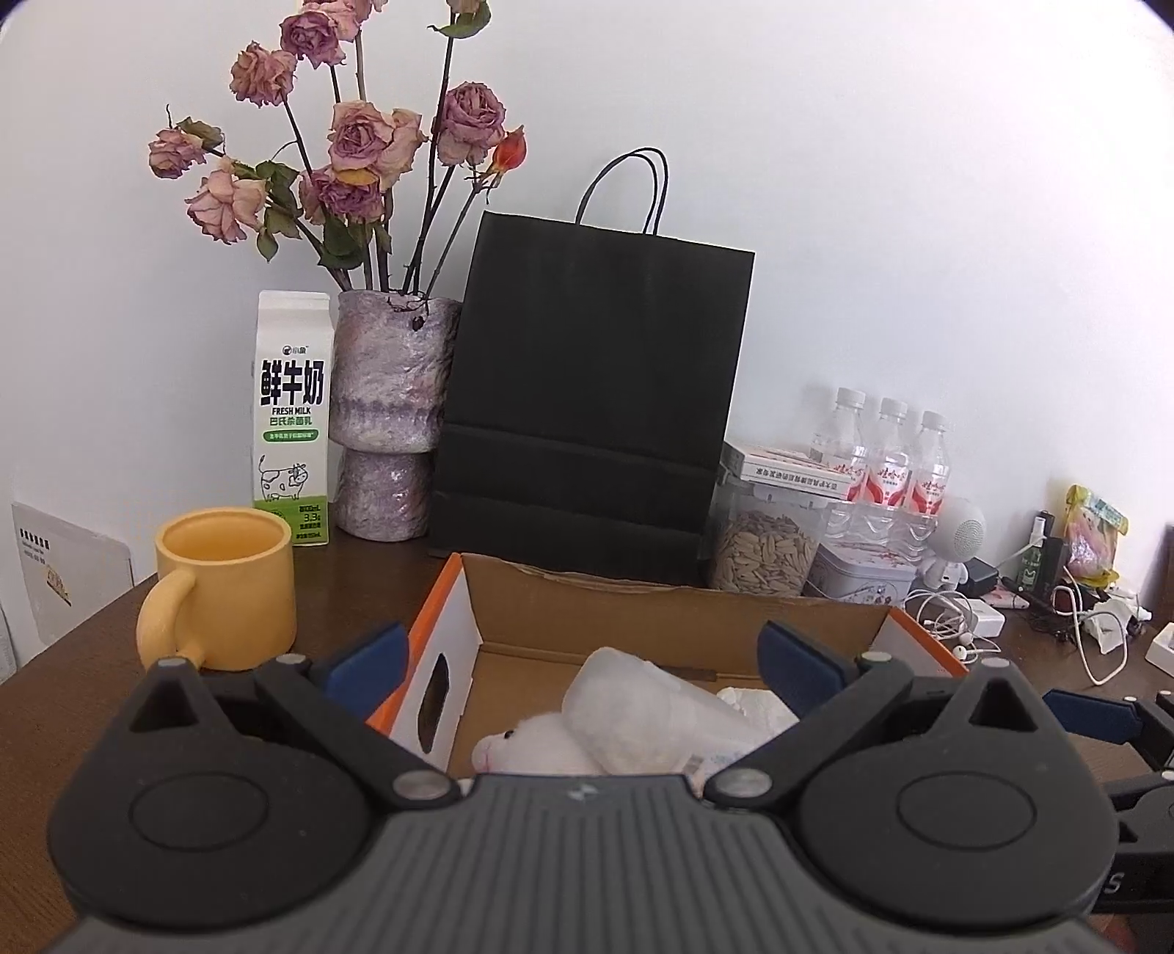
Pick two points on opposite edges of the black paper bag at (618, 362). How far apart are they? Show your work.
True size: about 24.9 cm
Edge pixels: (457, 335), (732, 382)
Size in pixels = sqrt((732 - 457)^2 + (382 - 335)^2) = 279 px
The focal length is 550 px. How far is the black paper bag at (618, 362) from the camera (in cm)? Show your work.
Distance from the camera = focal length * true size / size in pixels = 550 * 24.9 / 279 = 49.1 cm
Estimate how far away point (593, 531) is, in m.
0.50
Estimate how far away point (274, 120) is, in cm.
49.4
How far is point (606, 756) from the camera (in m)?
0.20
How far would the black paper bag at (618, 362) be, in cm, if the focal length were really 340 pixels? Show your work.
Distance from the camera = focal length * true size / size in pixels = 340 * 24.9 / 279 = 30.3 cm
